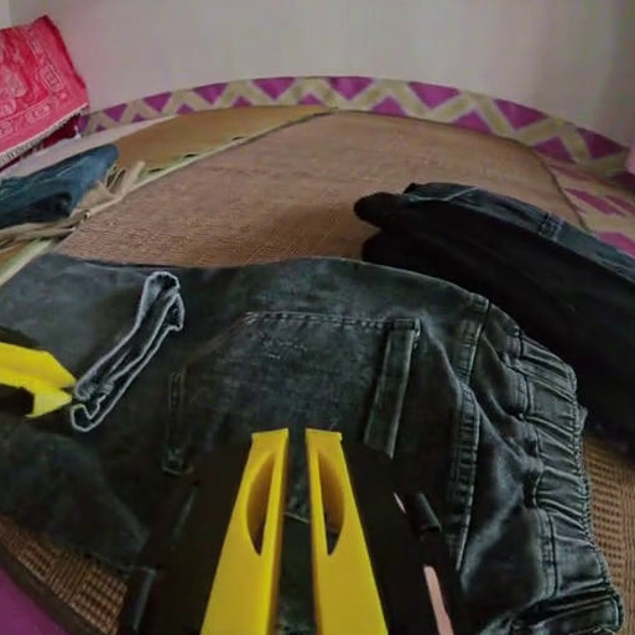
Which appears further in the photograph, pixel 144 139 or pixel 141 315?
pixel 144 139

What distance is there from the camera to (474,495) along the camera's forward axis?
188 mm

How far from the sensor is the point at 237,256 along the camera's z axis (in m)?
0.508

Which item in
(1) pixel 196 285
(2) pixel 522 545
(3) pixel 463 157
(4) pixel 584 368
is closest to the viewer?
(2) pixel 522 545

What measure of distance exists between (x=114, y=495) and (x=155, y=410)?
0.085m

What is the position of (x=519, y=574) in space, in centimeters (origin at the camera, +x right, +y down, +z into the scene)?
(12.8, 14.3, 15.2)

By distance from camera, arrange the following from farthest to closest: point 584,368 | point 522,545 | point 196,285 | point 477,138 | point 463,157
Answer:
point 477,138 → point 463,157 → point 196,285 → point 584,368 → point 522,545

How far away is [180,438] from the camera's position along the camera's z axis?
251 mm

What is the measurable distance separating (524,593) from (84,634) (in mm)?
308

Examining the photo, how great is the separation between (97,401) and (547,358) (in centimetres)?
41.7

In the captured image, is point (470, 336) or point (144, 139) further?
point (144, 139)

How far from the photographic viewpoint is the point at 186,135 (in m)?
1.400

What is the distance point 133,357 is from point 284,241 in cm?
29.1

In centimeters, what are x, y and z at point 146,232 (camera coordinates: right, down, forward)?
(-30.1, -17.0, 60.7)

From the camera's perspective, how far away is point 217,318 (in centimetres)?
36.7

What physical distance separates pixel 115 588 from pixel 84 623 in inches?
1.53

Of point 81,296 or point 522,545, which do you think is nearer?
point 522,545

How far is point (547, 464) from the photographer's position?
8.41 inches

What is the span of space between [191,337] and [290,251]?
0.214 metres

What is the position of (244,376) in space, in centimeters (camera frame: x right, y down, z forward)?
(-5.9, 4.6, 28.0)

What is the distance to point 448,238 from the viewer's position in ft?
1.265

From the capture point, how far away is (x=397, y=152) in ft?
3.522

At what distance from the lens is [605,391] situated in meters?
0.270
